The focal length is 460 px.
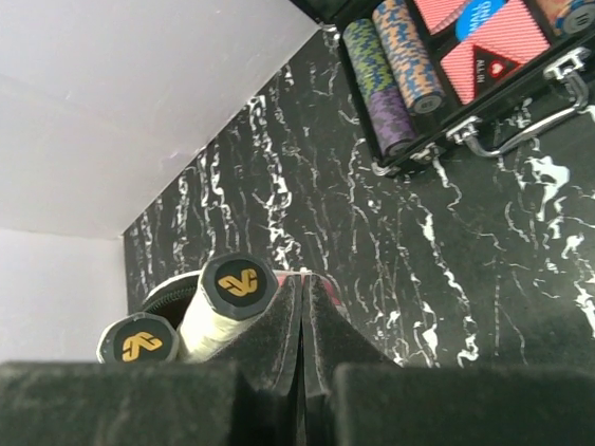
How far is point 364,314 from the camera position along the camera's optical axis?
0.51 metres

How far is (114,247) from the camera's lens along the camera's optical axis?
1064 millimetres

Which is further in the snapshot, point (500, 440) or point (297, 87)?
point (297, 87)

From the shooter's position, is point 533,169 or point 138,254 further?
point 138,254

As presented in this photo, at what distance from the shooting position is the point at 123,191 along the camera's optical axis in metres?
0.92

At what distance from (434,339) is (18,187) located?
779mm

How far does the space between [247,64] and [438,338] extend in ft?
1.57

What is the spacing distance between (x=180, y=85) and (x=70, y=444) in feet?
2.38

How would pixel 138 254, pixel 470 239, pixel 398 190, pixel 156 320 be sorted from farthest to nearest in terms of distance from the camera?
pixel 138 254
pixel 398 190
pixel 470 239
pixel 156 320

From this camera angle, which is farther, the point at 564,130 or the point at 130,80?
the point at 130,80

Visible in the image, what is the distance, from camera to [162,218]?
92.2 cm

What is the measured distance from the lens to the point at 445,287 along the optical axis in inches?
17.51

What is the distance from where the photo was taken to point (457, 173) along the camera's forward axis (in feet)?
1.49

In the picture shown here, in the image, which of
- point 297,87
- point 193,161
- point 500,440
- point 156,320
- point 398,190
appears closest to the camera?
point 500,440

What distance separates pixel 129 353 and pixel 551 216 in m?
0.35

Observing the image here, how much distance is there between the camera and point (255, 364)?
0.08 meters

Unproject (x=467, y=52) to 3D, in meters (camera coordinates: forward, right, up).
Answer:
(0.435, 0.164, 0.165)

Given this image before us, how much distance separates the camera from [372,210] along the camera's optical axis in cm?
52.6

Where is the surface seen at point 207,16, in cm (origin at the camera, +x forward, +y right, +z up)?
(60.2, -11.8, 27.2)

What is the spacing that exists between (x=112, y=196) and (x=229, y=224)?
32.7 centimetres

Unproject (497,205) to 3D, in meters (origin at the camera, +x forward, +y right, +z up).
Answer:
(0.418, 0.185, 0.016)

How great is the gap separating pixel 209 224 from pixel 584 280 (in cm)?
57.3

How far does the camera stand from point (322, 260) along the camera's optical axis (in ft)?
1.88
